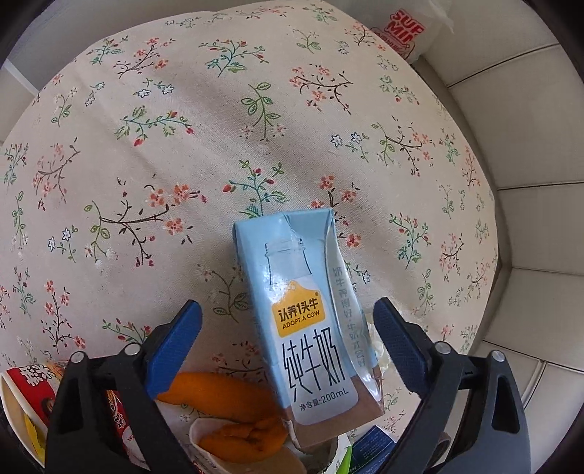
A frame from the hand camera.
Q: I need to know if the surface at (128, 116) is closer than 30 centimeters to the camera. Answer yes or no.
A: Yes.
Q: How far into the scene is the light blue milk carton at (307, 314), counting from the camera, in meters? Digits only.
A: 0.099
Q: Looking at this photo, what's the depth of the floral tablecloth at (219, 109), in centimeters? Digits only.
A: 12.2
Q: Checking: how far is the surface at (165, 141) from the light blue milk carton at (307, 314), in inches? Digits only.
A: 5.0
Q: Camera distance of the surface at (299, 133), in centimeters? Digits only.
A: 13.7
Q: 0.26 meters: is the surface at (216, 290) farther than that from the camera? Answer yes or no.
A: No.
